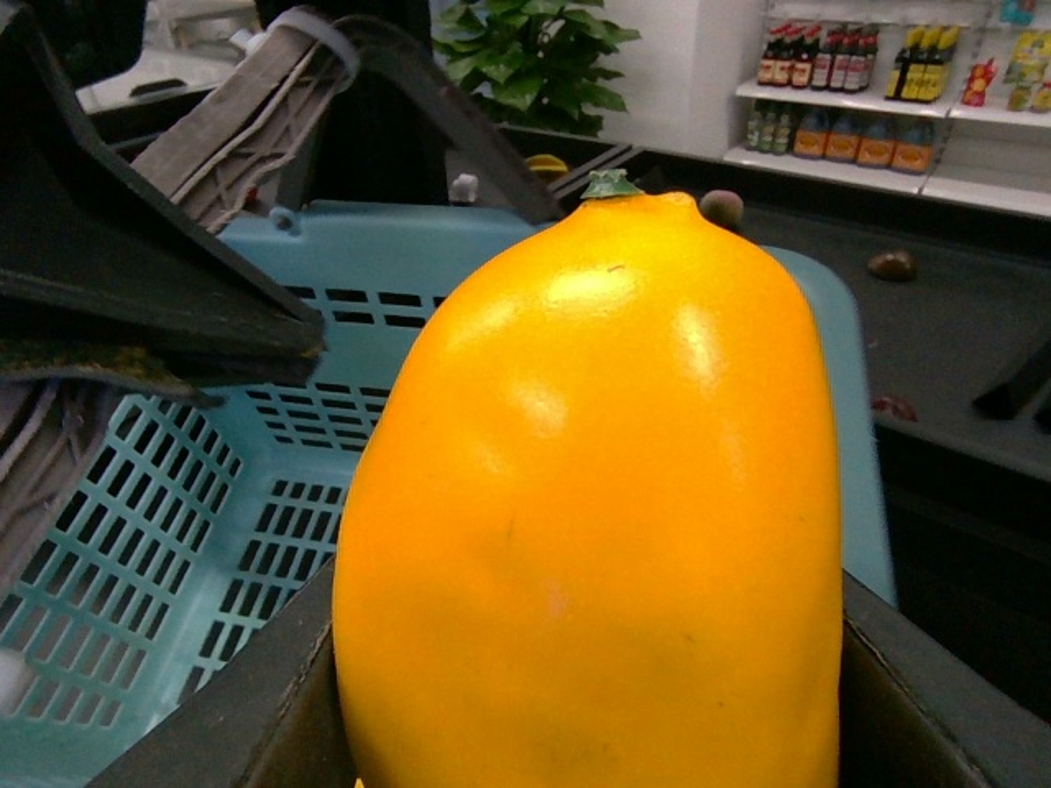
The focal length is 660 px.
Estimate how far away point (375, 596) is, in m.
0.067
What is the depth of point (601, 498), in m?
0.062
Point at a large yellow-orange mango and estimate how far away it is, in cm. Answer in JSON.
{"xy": [588, 598], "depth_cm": 6.1}
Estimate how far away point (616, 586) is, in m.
0.061
